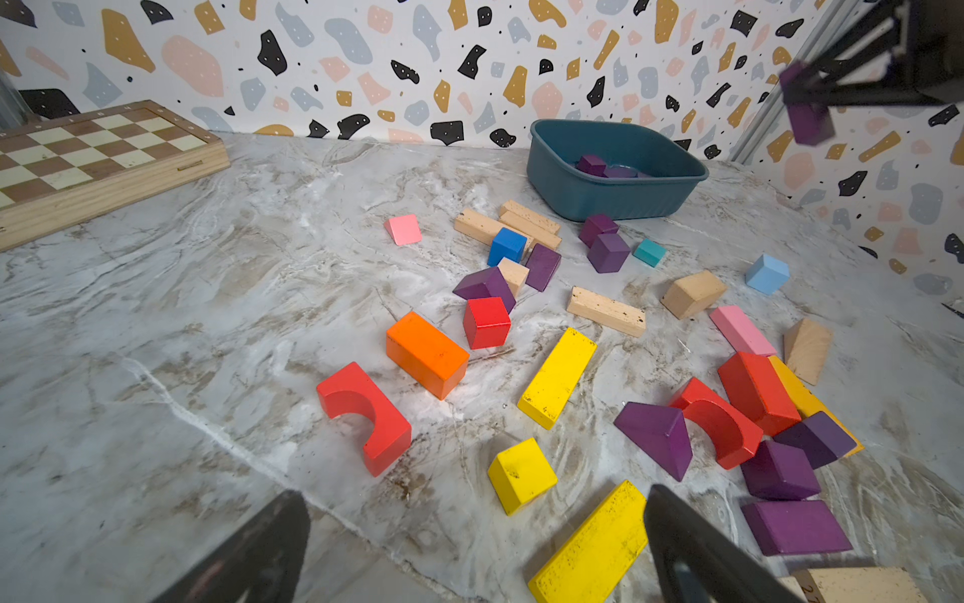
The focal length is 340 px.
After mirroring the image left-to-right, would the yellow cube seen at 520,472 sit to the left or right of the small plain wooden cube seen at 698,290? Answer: Right.
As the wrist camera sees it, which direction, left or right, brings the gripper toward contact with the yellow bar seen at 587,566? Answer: Right.
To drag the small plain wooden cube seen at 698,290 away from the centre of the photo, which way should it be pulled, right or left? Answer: Right.
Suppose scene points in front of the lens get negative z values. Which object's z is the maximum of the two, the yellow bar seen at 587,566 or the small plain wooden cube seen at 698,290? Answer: The yellow bar.
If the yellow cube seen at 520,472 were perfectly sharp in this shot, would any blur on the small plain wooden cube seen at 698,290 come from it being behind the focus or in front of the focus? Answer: Behind the focus.
